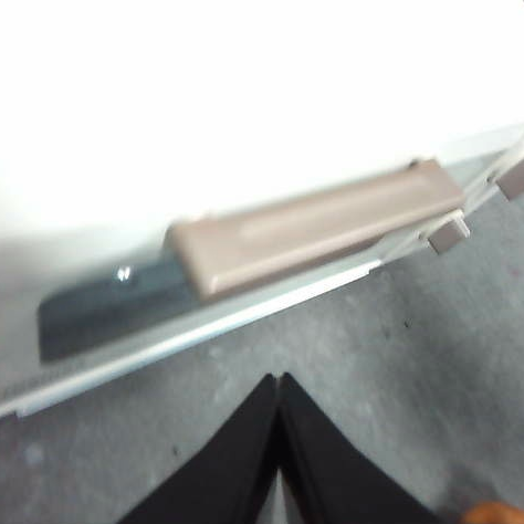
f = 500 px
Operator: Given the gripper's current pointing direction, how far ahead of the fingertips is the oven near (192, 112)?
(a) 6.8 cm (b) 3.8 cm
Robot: (a)
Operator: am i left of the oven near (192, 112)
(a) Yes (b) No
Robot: (b)
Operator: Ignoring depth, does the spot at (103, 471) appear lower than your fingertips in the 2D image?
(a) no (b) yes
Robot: (b)
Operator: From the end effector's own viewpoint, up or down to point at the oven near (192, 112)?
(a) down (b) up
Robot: (b)
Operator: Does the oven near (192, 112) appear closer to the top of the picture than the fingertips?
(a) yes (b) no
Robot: (a)
